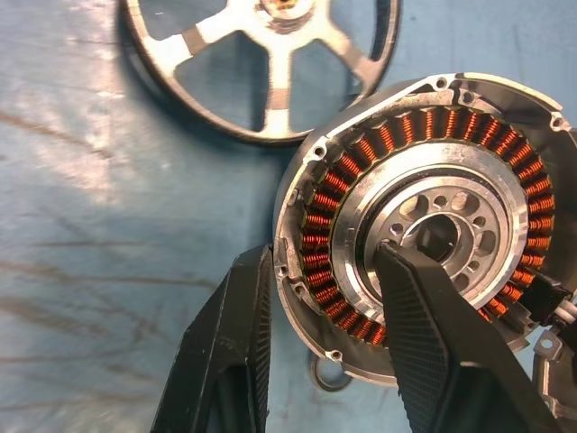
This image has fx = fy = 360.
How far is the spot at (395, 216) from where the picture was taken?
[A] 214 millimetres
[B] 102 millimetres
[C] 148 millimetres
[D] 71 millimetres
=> [B] 102 millimetres
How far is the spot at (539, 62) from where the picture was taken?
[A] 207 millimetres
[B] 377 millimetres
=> [A] 207 millimetres
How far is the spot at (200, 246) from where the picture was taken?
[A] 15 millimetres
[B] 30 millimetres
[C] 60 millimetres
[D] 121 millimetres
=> [D] 121 millimetres
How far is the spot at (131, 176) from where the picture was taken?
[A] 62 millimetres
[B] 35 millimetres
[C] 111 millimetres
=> [C] 111 millimetres
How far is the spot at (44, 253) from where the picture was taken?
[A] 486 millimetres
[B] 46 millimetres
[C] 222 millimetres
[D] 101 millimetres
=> [D] 101 millimetres
